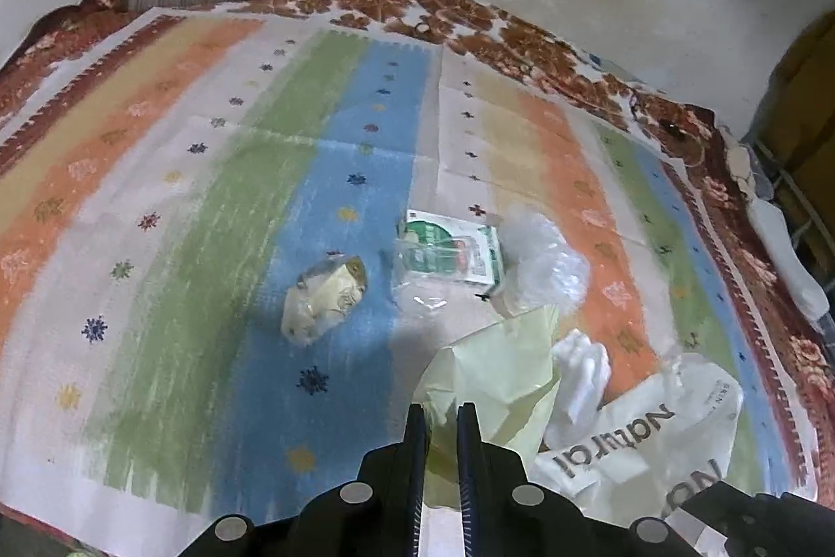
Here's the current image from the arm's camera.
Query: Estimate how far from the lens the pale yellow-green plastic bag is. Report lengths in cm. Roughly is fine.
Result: 16
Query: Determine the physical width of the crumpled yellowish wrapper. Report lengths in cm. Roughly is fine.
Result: 5
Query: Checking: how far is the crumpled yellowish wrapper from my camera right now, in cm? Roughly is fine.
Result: 28
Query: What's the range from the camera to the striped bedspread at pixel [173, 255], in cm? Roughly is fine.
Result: 29
